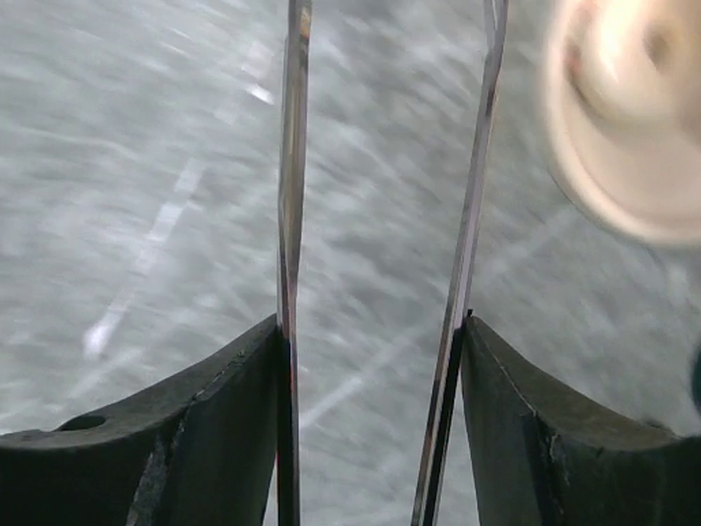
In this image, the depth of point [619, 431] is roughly 2.7 in.
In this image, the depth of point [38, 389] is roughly 10.6 in.
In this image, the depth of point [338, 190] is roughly 10.4 in.
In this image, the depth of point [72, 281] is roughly 10.3 in.
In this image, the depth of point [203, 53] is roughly 9.8 in.
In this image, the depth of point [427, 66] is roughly 10.1 in.
